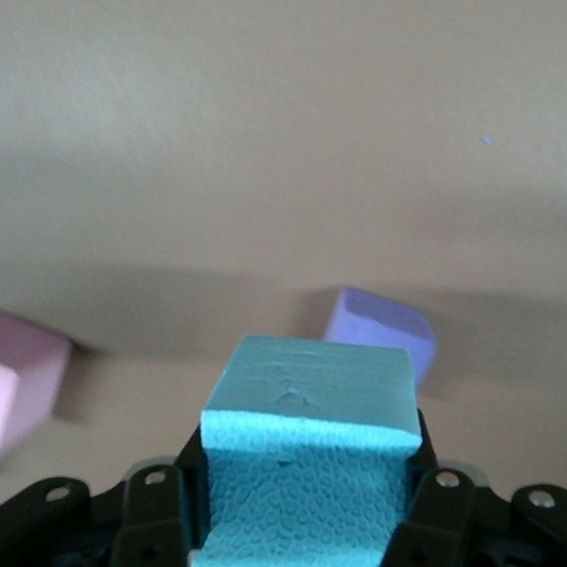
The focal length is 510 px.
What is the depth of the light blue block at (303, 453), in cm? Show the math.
Actual size ≈ 5.2 cm
Opposite edges: (206, 450), (407, 458)
Apparent size = √((407 − 206)² + (458 − 450)²) = 201 px
Distance from the camera = focal length × actual size ÷ apparent size = 510 × 5.2 ÷ 201 = 13.2 cm
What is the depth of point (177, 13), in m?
0.32
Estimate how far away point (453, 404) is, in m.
0.37
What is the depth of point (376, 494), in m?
0.13
